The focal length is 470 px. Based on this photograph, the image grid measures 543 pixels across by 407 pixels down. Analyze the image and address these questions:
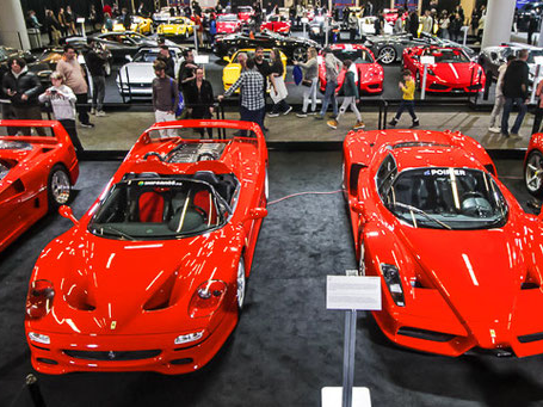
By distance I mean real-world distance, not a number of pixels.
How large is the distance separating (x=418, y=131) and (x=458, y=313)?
11.5ft

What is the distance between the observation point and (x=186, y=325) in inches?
134

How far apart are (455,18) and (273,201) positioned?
18247 millimetres

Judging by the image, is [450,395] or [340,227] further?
[340,227]

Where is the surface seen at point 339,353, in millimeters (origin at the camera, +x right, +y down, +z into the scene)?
(561, 1235, 3857)

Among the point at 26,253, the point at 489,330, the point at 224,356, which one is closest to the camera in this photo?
the point at 489,330

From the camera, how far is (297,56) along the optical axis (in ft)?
48.9

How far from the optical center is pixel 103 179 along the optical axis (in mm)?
7609

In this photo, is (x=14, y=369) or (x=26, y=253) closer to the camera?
(x=14, y=369)

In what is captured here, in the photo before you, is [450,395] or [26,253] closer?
[450,395]

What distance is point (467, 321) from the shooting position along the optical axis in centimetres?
328

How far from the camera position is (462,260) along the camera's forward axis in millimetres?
3729

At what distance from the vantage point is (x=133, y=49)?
16.0 meters

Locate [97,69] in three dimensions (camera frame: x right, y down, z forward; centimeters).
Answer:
(-353, -272, 990)

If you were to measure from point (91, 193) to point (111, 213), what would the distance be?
9.54 feet

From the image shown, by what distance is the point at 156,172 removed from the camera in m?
4.82

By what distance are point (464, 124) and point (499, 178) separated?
2.86 meters

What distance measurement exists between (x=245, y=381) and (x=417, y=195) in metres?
2.34

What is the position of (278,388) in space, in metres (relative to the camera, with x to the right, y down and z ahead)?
(0.06, 1.39, 3.55)

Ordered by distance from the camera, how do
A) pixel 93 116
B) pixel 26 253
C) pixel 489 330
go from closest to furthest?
pixel 489 330, pixel 26 253, pixel 93 116

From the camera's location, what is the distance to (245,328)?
4.20 metres

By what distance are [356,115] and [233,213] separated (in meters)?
5.67

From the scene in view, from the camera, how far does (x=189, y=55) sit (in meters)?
8.93
